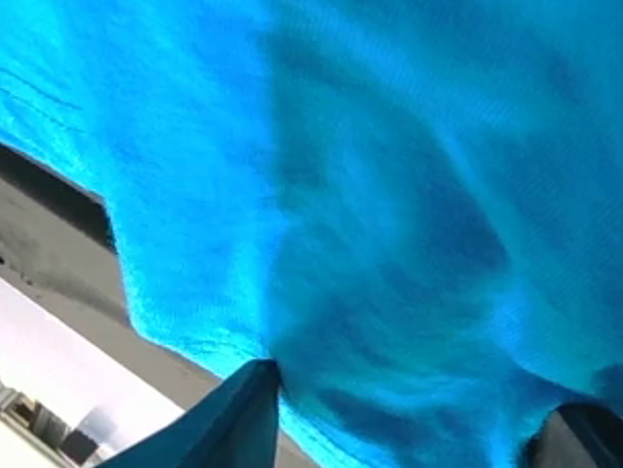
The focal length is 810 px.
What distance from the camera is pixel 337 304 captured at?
0.12m

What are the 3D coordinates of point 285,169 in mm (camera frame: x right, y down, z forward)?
(-3, -9, 109)

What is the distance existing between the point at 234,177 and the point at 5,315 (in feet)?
1.43

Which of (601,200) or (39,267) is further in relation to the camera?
(39,267)

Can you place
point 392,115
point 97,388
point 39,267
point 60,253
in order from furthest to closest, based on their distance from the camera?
1. point 97,388
2. point 39,267
3. point 60,253
4. point 392,115

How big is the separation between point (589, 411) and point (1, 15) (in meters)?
0.13

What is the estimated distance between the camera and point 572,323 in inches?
3.68

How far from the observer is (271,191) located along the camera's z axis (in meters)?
0.11

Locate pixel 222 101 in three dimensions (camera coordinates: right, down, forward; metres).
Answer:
(-0.011, -0.016, 0.101)

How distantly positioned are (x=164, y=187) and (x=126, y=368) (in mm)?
261

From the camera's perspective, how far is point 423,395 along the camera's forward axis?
12.8 cm

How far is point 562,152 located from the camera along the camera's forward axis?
81 mm

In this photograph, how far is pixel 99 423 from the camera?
618mm

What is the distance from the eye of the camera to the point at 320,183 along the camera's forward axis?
0.357ft

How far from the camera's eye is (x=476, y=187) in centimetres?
9.2

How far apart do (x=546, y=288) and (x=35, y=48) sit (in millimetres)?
114

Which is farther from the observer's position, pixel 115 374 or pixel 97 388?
pixel 97 388

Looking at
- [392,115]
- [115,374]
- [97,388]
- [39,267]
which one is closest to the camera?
[392,115]

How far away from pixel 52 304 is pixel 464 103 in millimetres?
310

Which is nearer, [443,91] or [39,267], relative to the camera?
[443,91]

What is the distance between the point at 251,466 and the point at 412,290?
0.04 meters

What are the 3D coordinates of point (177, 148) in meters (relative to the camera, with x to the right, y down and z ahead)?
(-0.018, -0.011, 0.111)

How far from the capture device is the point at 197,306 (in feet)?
0.46
